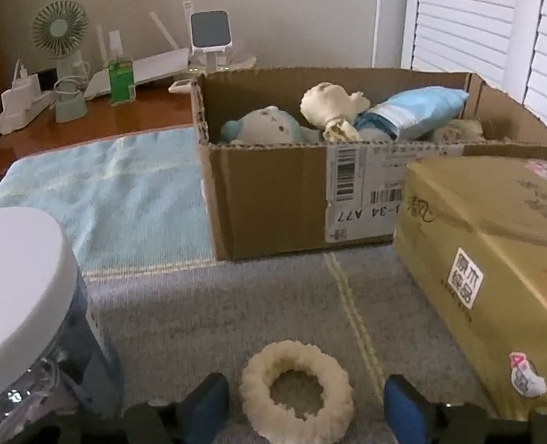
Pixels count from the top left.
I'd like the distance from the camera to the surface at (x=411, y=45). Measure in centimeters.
Roughly 84.1 cm.
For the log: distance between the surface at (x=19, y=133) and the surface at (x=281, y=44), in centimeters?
56.0 cm or so.
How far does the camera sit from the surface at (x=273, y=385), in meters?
The camera is 0.159 m from the surface at (x=273, y=385).
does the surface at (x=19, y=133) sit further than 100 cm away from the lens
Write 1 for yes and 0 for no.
0
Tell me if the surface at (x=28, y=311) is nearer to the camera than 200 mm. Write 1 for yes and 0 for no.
1
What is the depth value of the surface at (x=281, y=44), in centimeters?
Depth: 88.0 cm.
